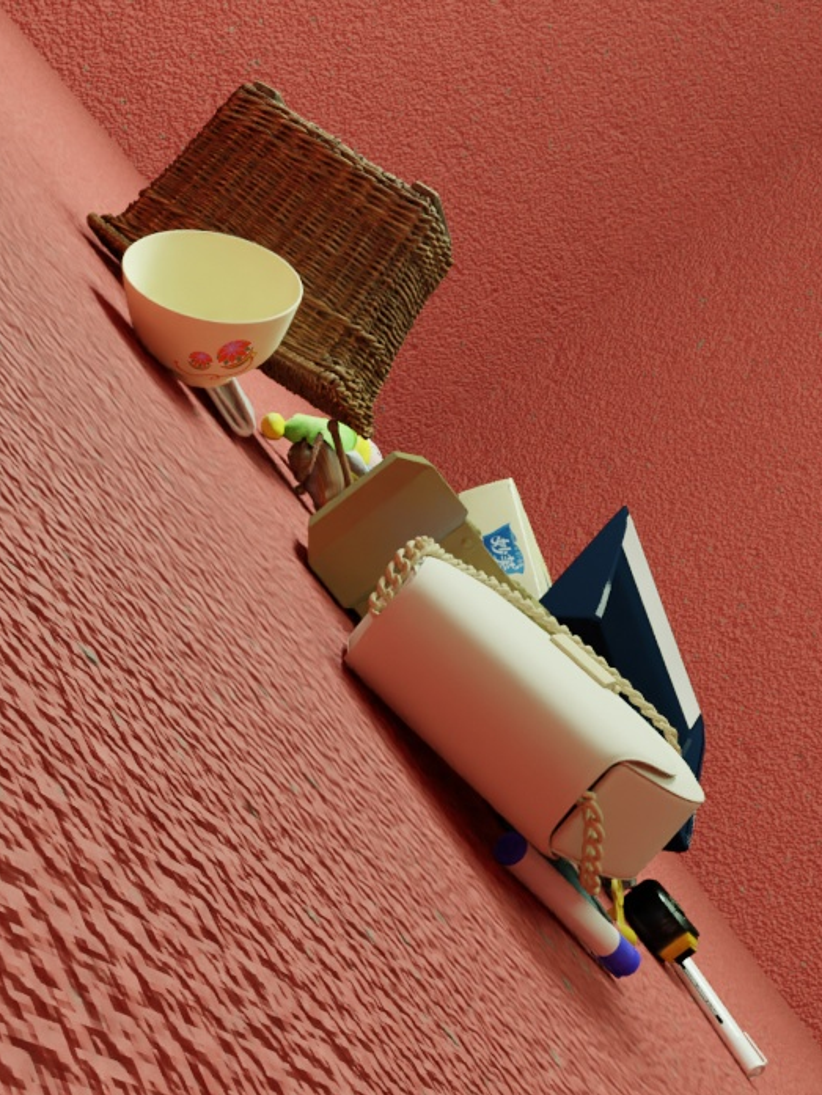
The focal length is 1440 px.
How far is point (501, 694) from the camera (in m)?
0.769
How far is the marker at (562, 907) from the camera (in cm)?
80.8
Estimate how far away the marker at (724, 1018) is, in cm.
118.7
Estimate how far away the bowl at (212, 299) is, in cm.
96.8
